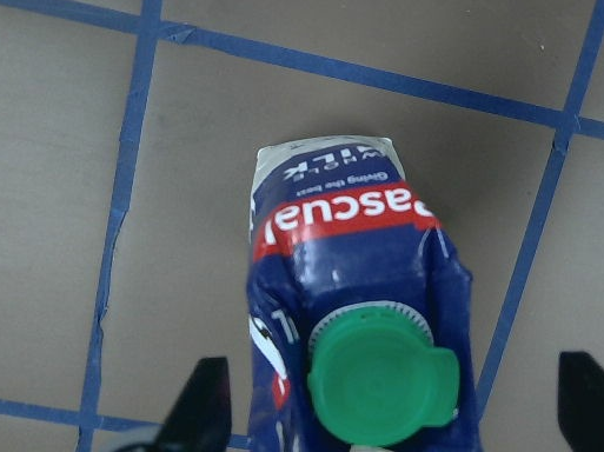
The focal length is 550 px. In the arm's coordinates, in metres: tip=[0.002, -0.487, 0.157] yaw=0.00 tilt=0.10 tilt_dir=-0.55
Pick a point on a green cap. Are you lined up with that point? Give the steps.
Green cap: pixel (382, 377)
Going straight down, the gripper lands at: (390, 366)
Error right in the image ≈ -0.006 m
Error up in the image ≈ 0.015 m, after correcting for the viewing angle (in raw pixels, the point is below the landing spot)
Image right, in the arm's axes = (cos(yaw), sin(yaw)) = (cos(0.00), sin(0.00)) = (1.000, 0.000)
Image up, in the arm's axes = (-sin(yaw), cos(yaw)) = (0.000, 1.000)
Move = error right × image right + error up × image up = -0.006 × (1.000, 0.000) + 0.015 × (0.000, 1.000) = (-0.006, 0.015) m
New position = tip + move = (0.002, -0.487) + (-0.006, 0.015) = (-0.004, -0.472) m
Length of the move = √((-0.006)² + 0.015²) = 0.016 m
Lined up (within 0.02 m)? 0.016 < 0.02, so yes
